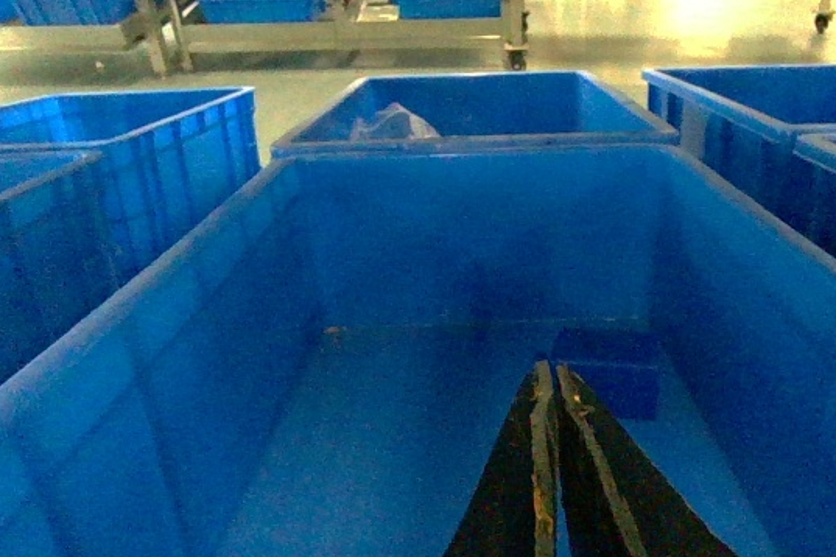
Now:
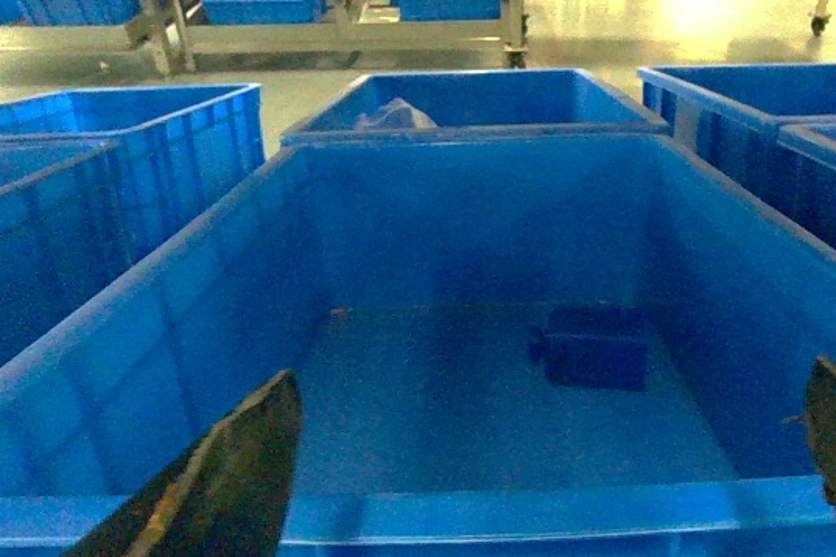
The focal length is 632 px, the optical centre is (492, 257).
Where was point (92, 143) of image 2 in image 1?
[73, 155]
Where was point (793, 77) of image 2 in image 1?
[802, 79]
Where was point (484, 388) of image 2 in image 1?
[486, 416]
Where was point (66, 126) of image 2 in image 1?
[53, 133]
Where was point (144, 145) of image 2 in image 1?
[130, 155]
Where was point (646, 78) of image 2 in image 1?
[651, 80]
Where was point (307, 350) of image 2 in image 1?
[299, 374]
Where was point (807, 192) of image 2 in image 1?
[825, 206]
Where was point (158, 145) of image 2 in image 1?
[145, 154]
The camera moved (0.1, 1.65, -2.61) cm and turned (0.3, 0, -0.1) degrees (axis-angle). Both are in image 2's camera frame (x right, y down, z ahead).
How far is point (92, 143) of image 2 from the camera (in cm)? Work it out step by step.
Match in image 1: (73, 155)
Lens distortion: small
With the camera's turn undone = (73, 155) rotated by (-0.3, 0, 0.1) degrees = (74, 158)
Disparity in x = 74 − 92 = -18 px
Pixels from centre = 74 − 492 = -418 px
Depth = (focal length × move right − pixels from centre × move ahead) / disparity = (632 × 0.1 − (-418) × (-2.61)) / (-18) = (63.2 − 1090.98) / (-18) = -1027.78 / (-18) = 57.1 cm
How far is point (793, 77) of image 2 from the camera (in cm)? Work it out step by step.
Match in image 1: (802, 79)
Lens distortion: small
With the camera's turn undone = (802, 79) rotated by (-0.3, 0, 0.1) degrees = (802, 83)
Disparity in x = 802 − 793 = 9 px, too small to triangulate
Depth ≈ 97.2 cm
